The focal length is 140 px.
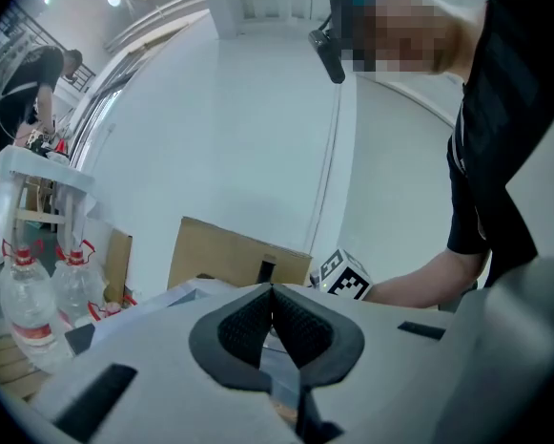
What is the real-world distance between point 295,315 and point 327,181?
612 mm

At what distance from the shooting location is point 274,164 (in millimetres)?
625

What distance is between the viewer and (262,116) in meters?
0.65

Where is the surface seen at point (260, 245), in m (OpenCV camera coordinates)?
(-0.065, 0.097, 0.574)

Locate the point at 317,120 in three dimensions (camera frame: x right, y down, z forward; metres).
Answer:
(0.215, -0.524, 0.635)

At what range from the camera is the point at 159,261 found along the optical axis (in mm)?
614

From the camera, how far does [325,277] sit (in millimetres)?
223

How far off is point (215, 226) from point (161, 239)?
33.7 centimetres

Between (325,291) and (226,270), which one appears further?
(226,270)

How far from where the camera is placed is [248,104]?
65.5 centimetres

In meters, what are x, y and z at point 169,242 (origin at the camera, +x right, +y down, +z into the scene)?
(-0.542, 0.108, 0.616)

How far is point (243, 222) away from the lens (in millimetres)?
609

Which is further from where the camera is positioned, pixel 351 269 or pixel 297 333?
pixel 351 269

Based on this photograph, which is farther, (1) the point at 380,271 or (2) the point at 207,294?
(1) the point at 380,271

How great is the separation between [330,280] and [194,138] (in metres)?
0.89

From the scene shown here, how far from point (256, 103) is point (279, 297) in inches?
36.19

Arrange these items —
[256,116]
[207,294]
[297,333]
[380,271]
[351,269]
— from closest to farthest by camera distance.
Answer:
[297,333], [351,269], [207,294], [256,116], [380,271]

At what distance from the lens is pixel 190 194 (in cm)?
62.8

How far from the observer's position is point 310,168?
2.027 ft

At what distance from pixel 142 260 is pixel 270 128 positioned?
1019 millimetres

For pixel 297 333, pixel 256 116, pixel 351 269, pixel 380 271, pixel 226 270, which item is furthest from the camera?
pixel 380 271

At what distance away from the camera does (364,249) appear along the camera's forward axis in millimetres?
770

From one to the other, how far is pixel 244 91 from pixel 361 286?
1062 millimetres
